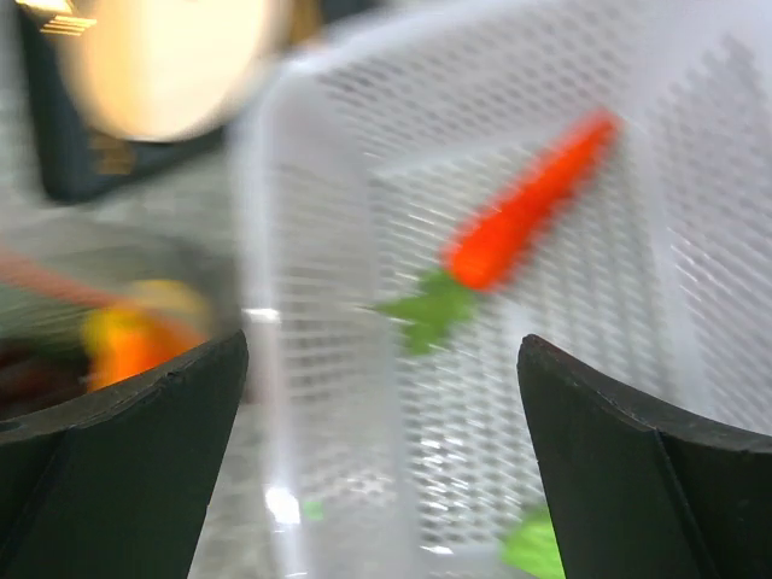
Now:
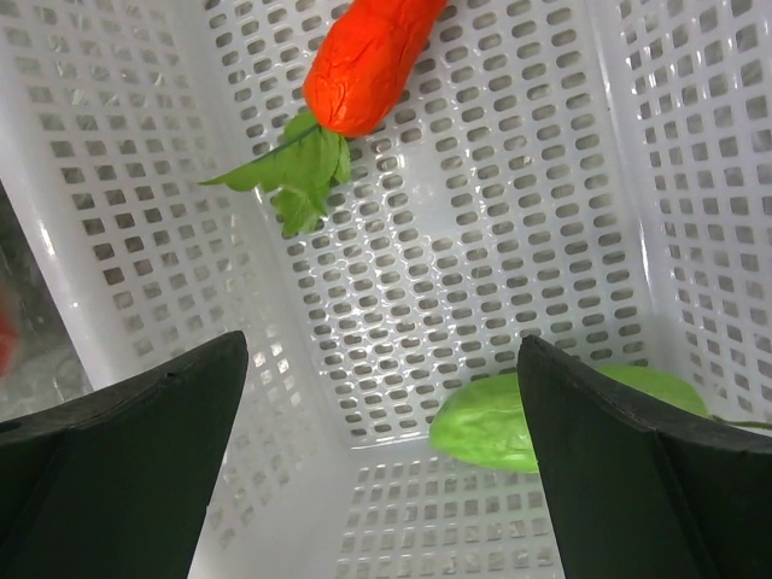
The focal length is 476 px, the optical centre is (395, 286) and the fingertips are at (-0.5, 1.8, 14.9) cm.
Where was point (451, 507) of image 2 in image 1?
out of view
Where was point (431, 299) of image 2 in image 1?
[514, 426]
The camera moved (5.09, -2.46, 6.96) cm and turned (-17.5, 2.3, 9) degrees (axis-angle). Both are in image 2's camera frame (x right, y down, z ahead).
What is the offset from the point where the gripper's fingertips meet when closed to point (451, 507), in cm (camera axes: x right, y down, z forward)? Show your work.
Same point in image 1: out of view, so can't triangulate
Depth by eye ≈ 23.1 cm
Right of the camera = (x − centre x) × depth ÷ focal length = (451 − 395) × 23.1 ÷ 476 = 2.7 cm
Down from the camera = (y − centre y) × depth ÷ focal length = (507 − 286) × 23.1 ÷ 476 = 10.7 cm
From the fingertips = (right, down, depth) − fingertips = (2.7, 10.7, 23.1) − (-0.5, 1.8, 14.9) = (3.2, 8.9, 8.2) cm
If I closed now, would that point be between the fingertips? no
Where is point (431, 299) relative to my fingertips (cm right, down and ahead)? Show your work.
Same point in image 1: (514, 426)
Lens distortion: small
Without the rotation = (514, 426) rotated by (17.5, -2.3, -9) degrees = (498, 259)
Shift in x = 498 − 431 = 67 px
Pixels from centre = 498 − 395 = 103 px
Depth = (focal length × move right − pixels from centre × move ahead) ÷ shift = (476 × 5.09 − 103 × 6.96) ÷ 67 = (2422.84 − 716.88) ÷ 67 = 1705.96 ÷ 67 = 25.5 cm
Right of the camera = (x − centre x) × depth ÷ focal length = (431 − 395) × 25.5 ÷ 476 = 1.9 cm
Down from the camera = (y − centre y) × depth ÷ focal length = (299 − 286) × 25.5 ÷ 476 = 0.7 cm
From the fingertips = (right, down, depth) − fingertips = (1.9, 0.7, 25.5) − (-0.5, 1.8, 14.9) = (2.4, -1.1, 10.6) cm
If I closed now, would that point be between the fingertips? no
